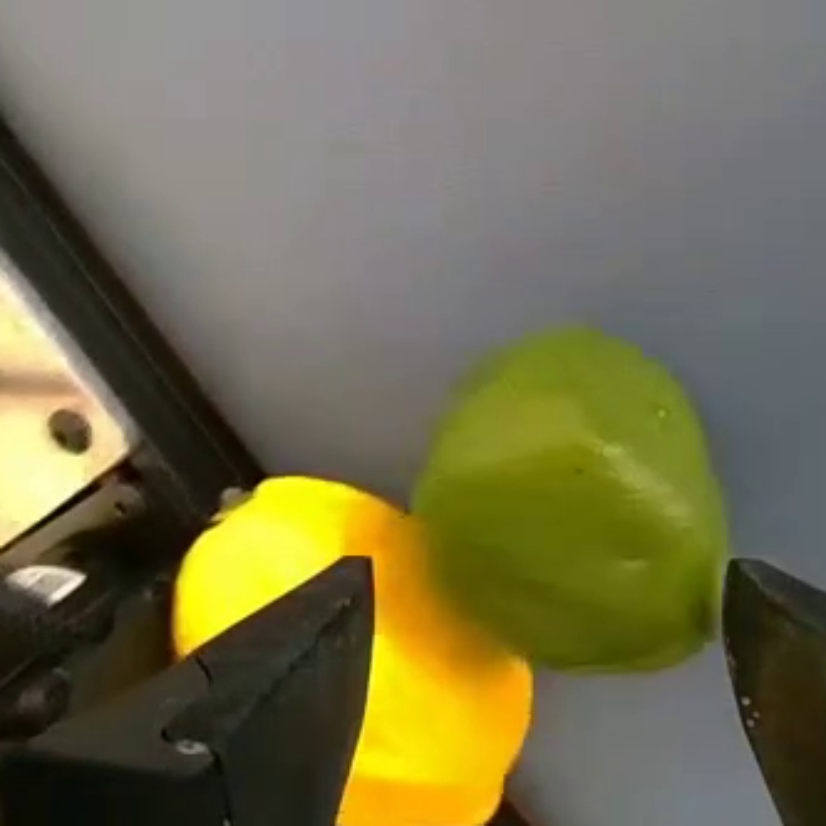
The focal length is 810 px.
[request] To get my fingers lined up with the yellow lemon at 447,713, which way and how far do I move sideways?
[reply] Left by 1.1 centimeters.
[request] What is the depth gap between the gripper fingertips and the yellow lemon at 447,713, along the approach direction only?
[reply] Roughly 0.8 centimeters.
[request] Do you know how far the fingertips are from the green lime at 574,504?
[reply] Roughly 1.6 centimeters.
